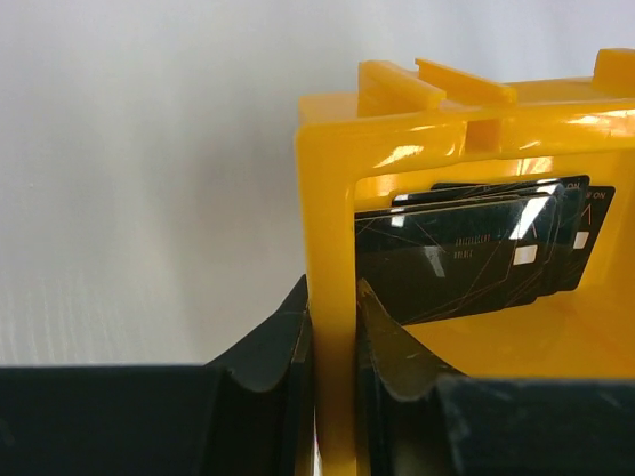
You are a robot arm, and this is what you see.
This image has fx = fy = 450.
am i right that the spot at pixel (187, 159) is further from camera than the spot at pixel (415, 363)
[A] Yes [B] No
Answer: A
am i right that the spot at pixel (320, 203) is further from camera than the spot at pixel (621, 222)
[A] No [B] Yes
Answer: A
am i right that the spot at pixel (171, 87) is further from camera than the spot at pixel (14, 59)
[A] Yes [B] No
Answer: A
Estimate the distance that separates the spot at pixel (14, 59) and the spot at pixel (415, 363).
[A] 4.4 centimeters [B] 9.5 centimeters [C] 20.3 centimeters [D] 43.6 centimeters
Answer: C
